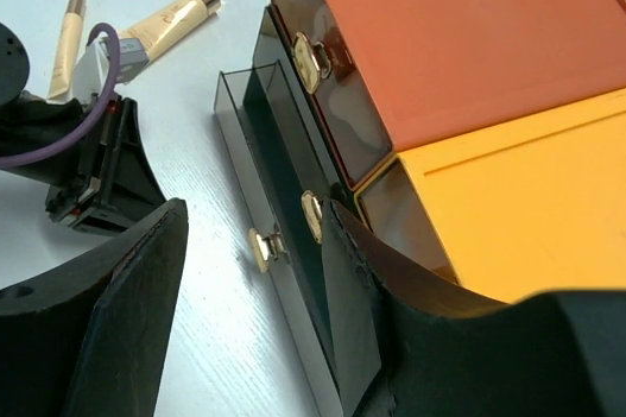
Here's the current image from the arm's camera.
Operator: To start with the leftmost of the two items in the image, which should the arm pick up, the tan stick located at (69, 45) or the beige tube located at (172, 16)?
Options: the beige tube | the tan stick
Robot: the tan stick
Operator: Assuming x increases rightward, does the tan stick located at (69, 45) have a larger x-coordinate than the image's centre pixel?
Options: no | yes
Robot: no
Operator: If the gripper closed right now aiming at the beige tube located at (172, 16), on which side of the beige tube located at (172, 16), from the camera's view, would the gripper close, right or left?
Options: right | left
Robot: right
